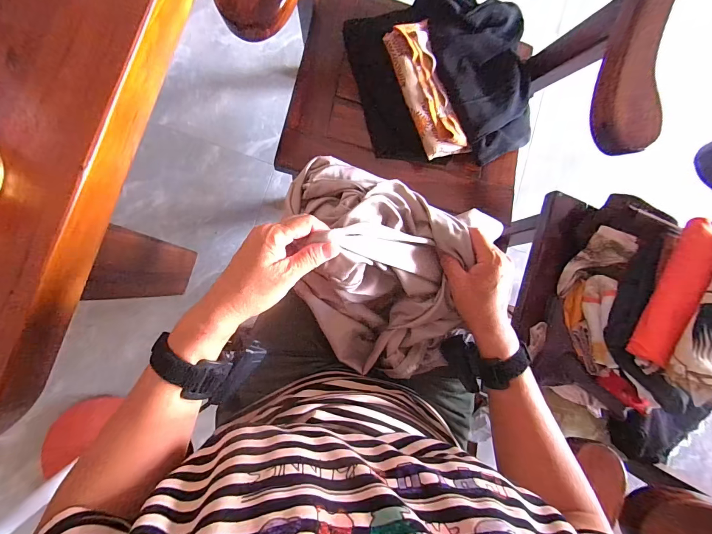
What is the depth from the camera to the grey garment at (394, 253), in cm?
39.4
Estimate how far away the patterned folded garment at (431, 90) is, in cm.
62.6
